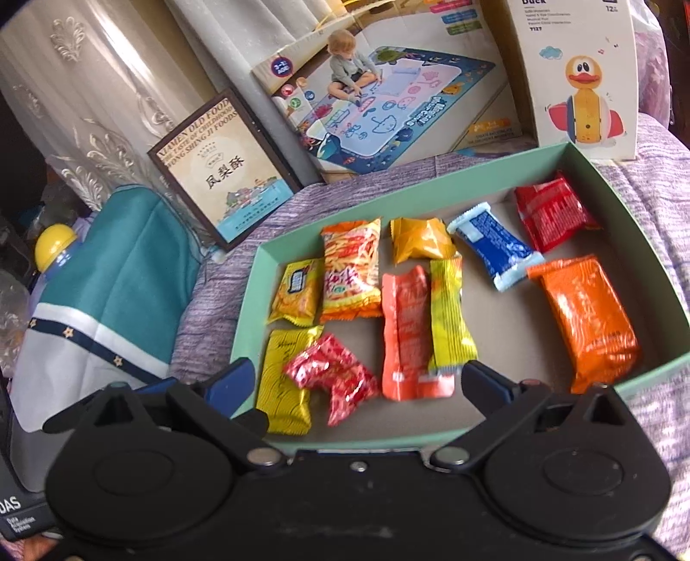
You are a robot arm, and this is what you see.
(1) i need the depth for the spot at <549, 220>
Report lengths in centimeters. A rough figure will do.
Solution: 25 centimeters
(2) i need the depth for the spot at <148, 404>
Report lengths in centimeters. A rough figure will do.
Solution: 7 centimeters
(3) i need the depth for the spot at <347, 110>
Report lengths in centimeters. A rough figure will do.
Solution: 39 centimeters
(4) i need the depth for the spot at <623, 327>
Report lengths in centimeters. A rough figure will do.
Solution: 17 centimeters
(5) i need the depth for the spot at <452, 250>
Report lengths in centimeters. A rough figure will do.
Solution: 31 centimeters
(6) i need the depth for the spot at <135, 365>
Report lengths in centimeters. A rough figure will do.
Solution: 39 centimeters
